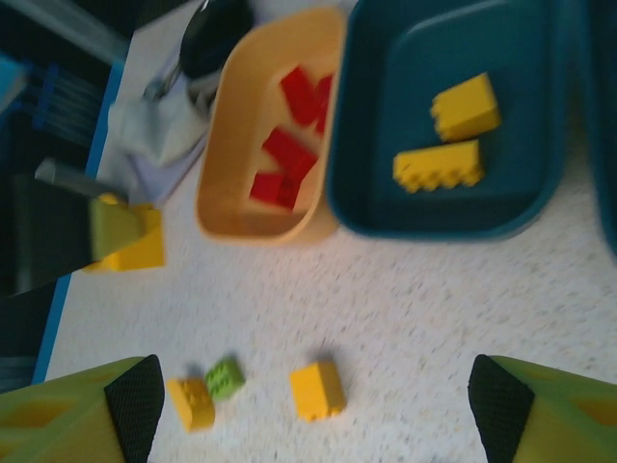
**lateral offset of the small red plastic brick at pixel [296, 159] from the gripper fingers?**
Left by 1.7 centimetres

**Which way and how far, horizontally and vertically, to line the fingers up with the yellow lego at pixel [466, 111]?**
Right by 11.9 centimetres, up by 3.0 centimetres

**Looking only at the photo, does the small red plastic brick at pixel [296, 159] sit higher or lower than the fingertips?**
Higher

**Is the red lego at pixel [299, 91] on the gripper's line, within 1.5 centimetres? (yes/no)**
No

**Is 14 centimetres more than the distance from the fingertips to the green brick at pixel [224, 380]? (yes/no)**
No

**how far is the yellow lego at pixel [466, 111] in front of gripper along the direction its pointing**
Approx. 23.6 centimetres

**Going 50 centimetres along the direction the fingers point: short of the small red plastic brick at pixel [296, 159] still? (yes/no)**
No

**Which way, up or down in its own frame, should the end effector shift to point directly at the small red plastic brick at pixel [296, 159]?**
Down

